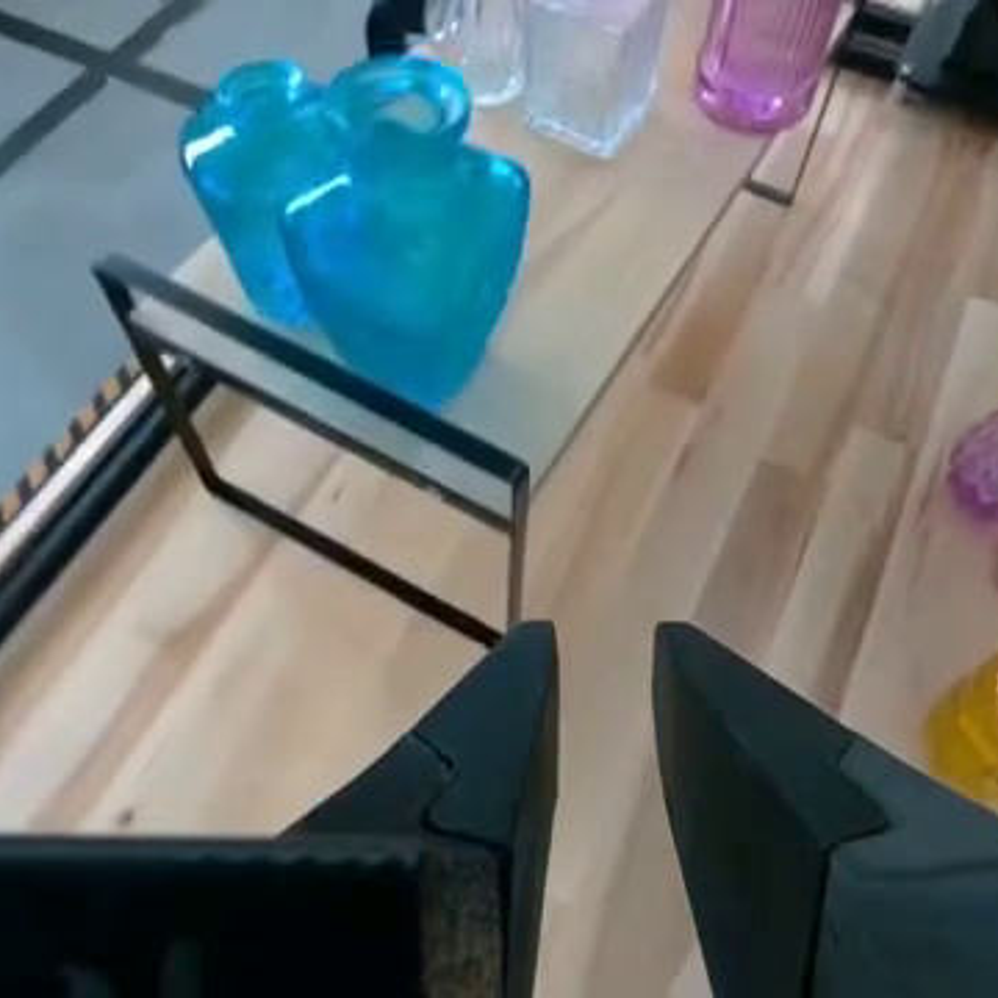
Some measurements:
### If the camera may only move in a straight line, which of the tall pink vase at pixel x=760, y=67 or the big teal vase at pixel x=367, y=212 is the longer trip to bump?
The tall pink vase

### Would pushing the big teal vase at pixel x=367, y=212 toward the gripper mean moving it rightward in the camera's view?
Yes

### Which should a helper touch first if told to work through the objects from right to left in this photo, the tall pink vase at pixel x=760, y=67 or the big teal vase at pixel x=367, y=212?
The tall pink vase

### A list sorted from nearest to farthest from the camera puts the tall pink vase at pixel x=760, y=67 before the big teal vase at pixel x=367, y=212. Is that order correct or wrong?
Wrong

